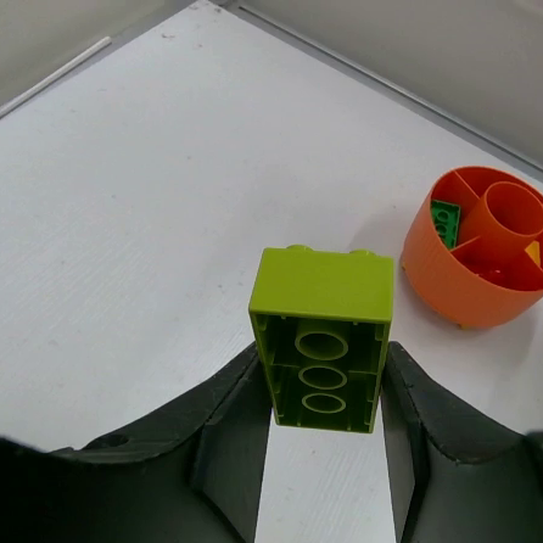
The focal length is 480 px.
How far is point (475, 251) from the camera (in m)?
0.442
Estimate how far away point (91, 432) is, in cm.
35.9
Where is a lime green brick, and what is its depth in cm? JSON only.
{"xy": [322, 304], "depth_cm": 10.3}
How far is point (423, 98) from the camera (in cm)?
71.1
